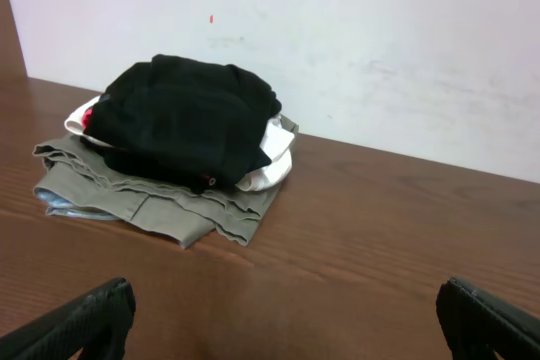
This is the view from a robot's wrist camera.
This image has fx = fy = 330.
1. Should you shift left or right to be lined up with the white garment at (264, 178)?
Left
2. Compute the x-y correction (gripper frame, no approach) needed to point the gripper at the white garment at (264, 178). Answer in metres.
0.029m left, 0.091m down
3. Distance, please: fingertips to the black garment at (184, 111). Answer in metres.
0.298m
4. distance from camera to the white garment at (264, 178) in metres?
0.376m
